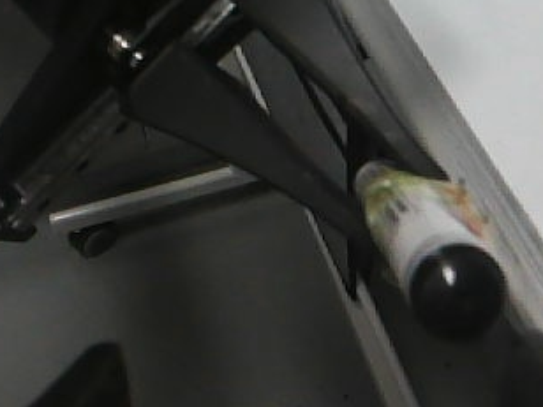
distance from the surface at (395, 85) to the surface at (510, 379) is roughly 9.6 inches
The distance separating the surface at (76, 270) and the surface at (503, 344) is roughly 42.9 inches.
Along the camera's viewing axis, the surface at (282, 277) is 51.8 inches out.
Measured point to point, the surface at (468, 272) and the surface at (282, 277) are 46.6 inches apart.
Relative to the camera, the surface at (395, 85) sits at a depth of 13.4 inches.
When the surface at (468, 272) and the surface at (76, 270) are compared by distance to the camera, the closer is the surface at (468, 272).
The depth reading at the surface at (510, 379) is 4.2 inches.
